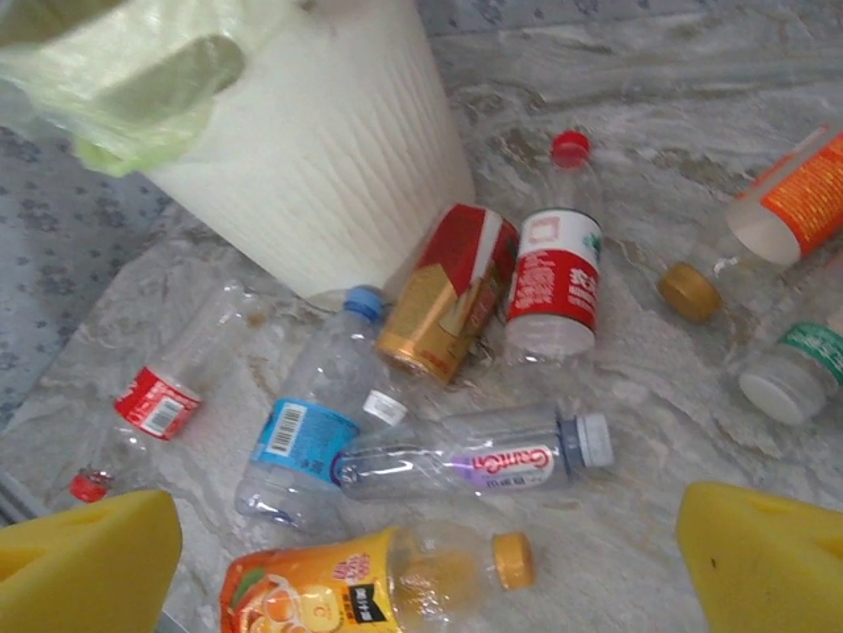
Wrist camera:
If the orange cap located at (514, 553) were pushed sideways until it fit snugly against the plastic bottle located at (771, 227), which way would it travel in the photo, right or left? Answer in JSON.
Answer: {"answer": "right"}
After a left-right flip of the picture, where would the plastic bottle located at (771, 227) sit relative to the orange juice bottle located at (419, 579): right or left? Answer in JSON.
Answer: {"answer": "left"}
